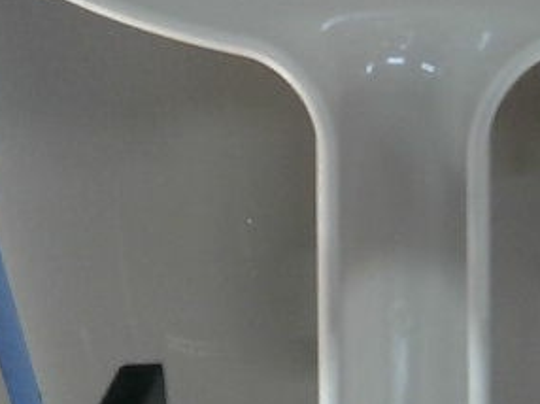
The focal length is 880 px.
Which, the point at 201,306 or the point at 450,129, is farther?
the point at 201,306

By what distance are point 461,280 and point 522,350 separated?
0.219 ft

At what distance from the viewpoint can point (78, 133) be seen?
0.742 feet

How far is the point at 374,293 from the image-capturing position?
17.6 cm

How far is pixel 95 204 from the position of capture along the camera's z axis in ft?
0.765

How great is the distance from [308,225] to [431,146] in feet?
0.199

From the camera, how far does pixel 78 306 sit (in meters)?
0.246

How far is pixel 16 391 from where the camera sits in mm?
260

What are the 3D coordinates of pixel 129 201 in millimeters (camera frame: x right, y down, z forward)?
(-36, 0, 231)

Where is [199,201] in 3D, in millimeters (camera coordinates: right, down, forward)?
(-18, 0, 228)

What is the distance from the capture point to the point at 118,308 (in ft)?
0.801

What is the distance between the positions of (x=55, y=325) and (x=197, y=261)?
0.046m

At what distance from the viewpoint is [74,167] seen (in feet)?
0.755

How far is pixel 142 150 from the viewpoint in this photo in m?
0.225

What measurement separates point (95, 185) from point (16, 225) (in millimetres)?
26

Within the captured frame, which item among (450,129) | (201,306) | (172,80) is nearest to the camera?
(450,129)

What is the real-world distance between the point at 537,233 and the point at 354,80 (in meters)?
0.073

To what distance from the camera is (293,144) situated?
0.218 metres

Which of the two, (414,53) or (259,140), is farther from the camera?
(259,140)

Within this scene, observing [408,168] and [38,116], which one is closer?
[408,168]

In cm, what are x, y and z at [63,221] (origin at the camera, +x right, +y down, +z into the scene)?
(-5.4, 0.5, 23.7)

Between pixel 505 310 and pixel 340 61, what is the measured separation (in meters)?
0.090

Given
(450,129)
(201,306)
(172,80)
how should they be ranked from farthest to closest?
(201,306), (172,80), (450,129)
